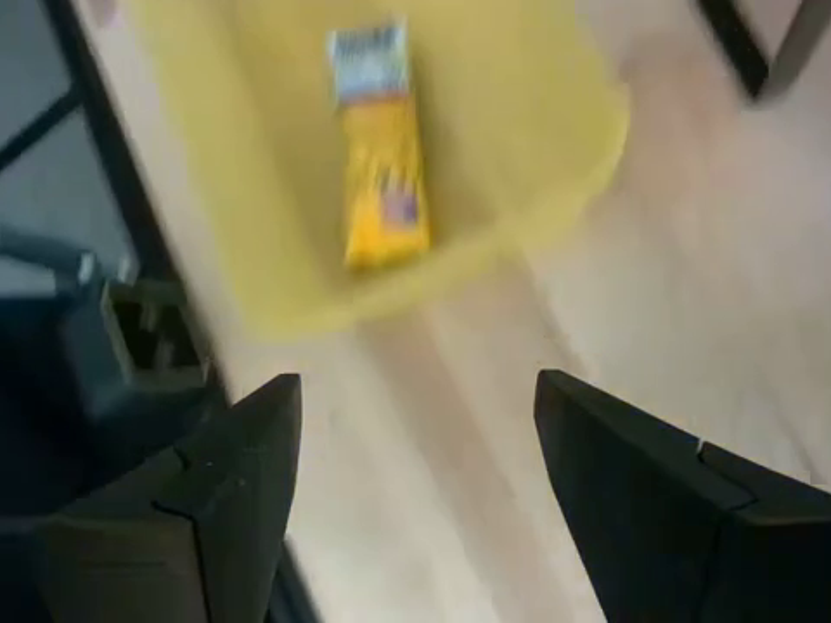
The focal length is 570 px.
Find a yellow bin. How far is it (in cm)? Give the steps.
Position in the image: (521, 97)
Endpoints: (194, 181), (585, 33)
Size in pixels = sqrt((585 - 194)^2 + (181 - 33)^2) = 418 px
True size ≈ 15.4 cm
Depth = focal length * true size / size in pixels = 570 * 15.4 / 418 = 21.0 cm
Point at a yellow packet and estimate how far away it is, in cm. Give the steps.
Position in the image: (386, 201)
Endpoints: (348, 147), (419, 142)
Size in pixels = sqrt((419 - 348)^2 + (147 - 142)^2) = 71 px
True size ≈ 2.9 cm
Depth = focal length * true size / size in pixels = 570 * 2.9 / 71 = 23.3 cm
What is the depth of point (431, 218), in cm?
22.5
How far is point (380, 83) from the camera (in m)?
0.22
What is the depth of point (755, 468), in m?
0.07
